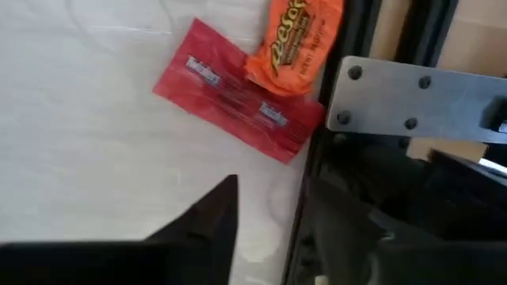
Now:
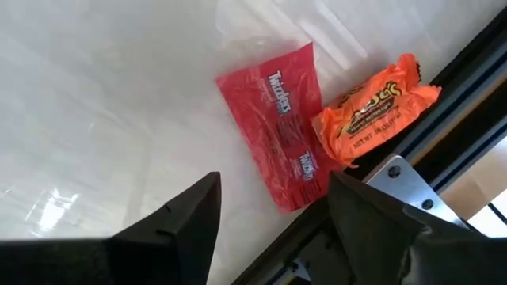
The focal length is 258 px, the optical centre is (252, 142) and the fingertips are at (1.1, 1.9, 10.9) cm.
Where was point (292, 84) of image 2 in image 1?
[208, 58]
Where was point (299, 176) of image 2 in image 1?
[274, 125]
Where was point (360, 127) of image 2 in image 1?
[294, 54]
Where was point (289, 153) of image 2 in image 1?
[247, 111]
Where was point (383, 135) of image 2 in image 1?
[321, 48]
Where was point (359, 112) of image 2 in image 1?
[276, 42]
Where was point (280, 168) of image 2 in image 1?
[252, 127]
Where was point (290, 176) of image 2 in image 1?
[265, 129]
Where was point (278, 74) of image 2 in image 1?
[191, 57]
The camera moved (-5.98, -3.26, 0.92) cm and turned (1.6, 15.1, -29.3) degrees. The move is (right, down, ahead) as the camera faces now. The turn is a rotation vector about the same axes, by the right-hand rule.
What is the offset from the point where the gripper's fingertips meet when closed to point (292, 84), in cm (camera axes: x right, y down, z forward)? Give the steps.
Same point in image 1: (208, 58)
Lens distortion: small
With the camera's turn undone = (208, 58) rotated by (-1.6, -15.1, 29.3) degrees = (186, 32)
Disparity in x = 186 - 292 = -106 px
Pixels from centre = 186 - 252 = -66 px
Depth = (focal length · move right - pixels from centre · move ahead) / disparity = (258 · (-5.98) - (-66) · 0.92) / (-106) = (-1542.84 - (-60.72)) / (-106) = -1482.12 / (-106) = 14.0 cm
Right of the camera = (x - centre x) · depth / focal length = (292 - 252) · 14.0 / 258 = 2.2 cm
Down from the camera = (y - centre y) · depth / focal length = (84 - 142) · 14.0 / 258 = -3.1 cm
Offset = (right, down, depth) - fingertips = (2.2, -3.1, 14.0) - (1.1, 1.9, 10.9) = (1.1, -5.0, 3.1) cm
Between the fingers? no
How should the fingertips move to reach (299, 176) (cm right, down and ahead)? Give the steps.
Same point in image 1: (274, 125)
Lens distortion: small
With the camera's turn undone = (274, 125) rotated by (-1.6, -15.1, 29.3) degrees = (212, 128)
Disparity in x = 212 - 299 = -87 px
Pixels from centre = 212 - 252 = -40 px
Depth = (focal length · move right - pixels from centre · move ahead) / disparity = (258 · (-5.98) - (-40) · 0.92) / (-87) = (-1542.84 - (-36.8)) / (-87) = -1506.04 / (-87) = 17.3 cm
Right of the camera = (x - centre x) · depth / focal length = (299 - 252) · 17.3 / 258 = 3.2 cm
Down from the camera = (y - centre y) · depth / focal length = (176 - 142) · 17.3 / 258 = 2.3 cm
Offset = (right, down, depth) - fingertips = (3.2, 2.3, 17.3) - (1.1, 1.9, 10.9) = (2.1, 0.4, 6.4) cm
Between the fingers? no
